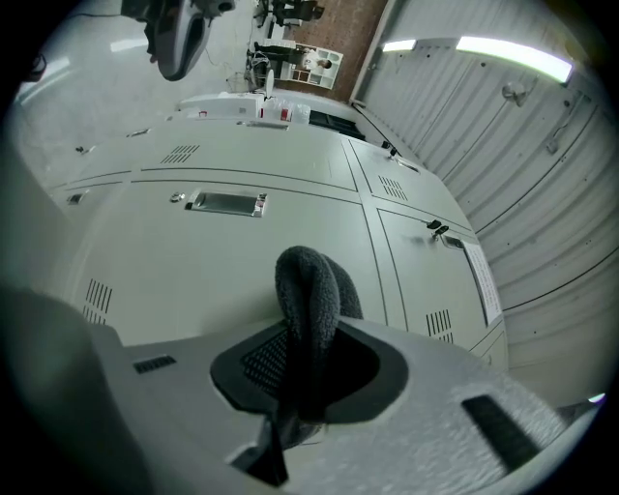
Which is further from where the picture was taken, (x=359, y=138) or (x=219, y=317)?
(x=359, y=138)

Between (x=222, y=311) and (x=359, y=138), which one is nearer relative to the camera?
(x=222, y=311)

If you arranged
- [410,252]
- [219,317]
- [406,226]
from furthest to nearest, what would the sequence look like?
[406,226], [410,252], [219,317]

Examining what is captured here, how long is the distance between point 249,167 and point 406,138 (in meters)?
2.761

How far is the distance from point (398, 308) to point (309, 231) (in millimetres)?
146

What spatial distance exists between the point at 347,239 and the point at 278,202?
0.342 feet

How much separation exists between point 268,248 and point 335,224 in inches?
3.64

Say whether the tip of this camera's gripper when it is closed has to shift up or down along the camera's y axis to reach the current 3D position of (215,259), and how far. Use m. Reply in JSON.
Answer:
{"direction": "up", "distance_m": 0.036}

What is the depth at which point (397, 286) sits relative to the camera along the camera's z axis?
0.167 m

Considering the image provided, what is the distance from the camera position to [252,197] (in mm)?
184

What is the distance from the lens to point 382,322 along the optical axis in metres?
0.141

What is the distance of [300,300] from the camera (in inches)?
3.71

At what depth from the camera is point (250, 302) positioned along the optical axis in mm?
124

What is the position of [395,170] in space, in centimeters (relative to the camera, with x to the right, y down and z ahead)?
(23.2, -20.2, 34.6)

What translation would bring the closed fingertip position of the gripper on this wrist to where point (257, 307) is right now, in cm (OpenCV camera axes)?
(-4.2, 0.6, 1.7)

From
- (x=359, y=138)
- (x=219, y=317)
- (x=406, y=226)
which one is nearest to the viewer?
(x=219, y=317)

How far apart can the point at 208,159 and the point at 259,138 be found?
0.124 m

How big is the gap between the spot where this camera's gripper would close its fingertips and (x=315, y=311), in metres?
0.027

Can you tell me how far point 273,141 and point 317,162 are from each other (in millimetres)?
114

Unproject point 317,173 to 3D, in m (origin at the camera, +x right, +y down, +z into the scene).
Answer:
(0.012, -0.124, 0.243)

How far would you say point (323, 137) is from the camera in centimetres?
33.9

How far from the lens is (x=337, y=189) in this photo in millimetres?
232

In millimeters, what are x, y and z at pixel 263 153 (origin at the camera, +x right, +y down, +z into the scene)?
(-89, -171, 243)

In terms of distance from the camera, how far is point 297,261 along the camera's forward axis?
10.3 centimetres

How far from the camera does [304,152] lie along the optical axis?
273 mm

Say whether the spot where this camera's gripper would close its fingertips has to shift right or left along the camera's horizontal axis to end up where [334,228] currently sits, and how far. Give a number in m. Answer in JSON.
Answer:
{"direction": "right", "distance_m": 0.037}
